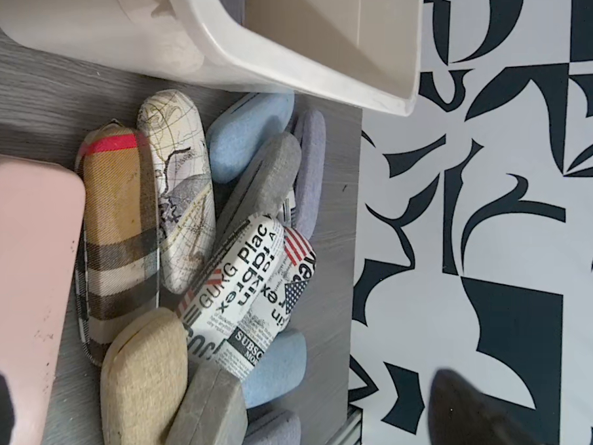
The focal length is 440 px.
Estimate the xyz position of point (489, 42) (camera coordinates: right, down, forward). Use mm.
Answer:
(324, -296, 803)

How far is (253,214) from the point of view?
372mm

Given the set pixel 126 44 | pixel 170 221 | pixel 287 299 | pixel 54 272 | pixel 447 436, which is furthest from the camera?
pixel 287 299

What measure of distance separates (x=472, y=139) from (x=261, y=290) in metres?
0.550

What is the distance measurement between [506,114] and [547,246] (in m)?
0.206

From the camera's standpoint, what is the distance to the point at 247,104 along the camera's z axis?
0.424 metres

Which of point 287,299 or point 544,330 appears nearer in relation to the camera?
point 287,299

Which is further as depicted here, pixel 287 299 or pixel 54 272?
pixel 287 299

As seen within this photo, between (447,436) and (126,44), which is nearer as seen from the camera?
(447,436)

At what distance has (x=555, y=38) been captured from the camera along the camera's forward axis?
767 mm

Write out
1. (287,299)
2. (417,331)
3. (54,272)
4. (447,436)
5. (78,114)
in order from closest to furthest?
(447,436), (54,272), (78,114), (287,299), (417,331)

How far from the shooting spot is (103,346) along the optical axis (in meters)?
0.289

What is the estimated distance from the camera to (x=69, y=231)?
24.9 cm

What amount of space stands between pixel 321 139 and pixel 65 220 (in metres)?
0.381

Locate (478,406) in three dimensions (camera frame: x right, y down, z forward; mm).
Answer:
(31, 30, 93)

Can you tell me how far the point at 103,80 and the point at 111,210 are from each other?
0.095 m

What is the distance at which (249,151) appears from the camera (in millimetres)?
422

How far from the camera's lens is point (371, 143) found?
89.9 centimetres

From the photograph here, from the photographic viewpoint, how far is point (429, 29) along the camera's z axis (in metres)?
0.841

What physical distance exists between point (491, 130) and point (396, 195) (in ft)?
0.616

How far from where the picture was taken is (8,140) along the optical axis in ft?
0.767

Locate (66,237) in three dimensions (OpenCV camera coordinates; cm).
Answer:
(-13.9, 0.9, 24.9)

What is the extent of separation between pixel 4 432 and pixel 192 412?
249mm
